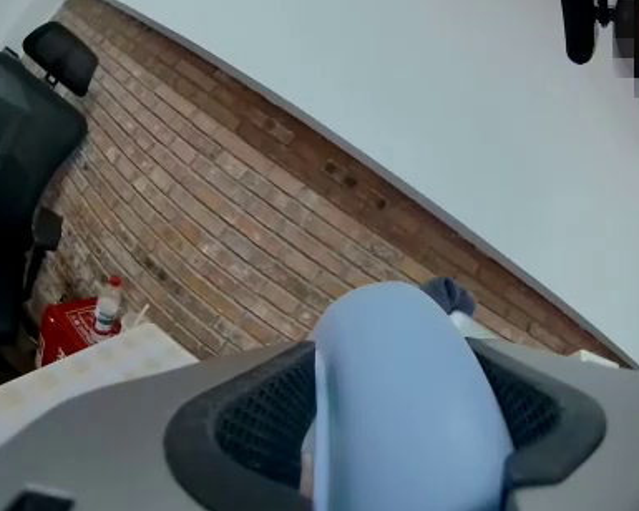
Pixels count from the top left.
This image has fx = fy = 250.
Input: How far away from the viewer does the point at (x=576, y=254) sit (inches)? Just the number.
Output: 22.8
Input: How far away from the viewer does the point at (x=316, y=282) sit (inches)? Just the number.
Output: 31.1
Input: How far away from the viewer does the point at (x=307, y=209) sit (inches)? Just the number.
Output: 31.0
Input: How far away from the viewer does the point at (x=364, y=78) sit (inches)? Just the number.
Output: 24.6
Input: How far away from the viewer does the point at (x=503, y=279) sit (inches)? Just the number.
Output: 29.2
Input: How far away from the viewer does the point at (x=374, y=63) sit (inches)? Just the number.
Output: 24.4
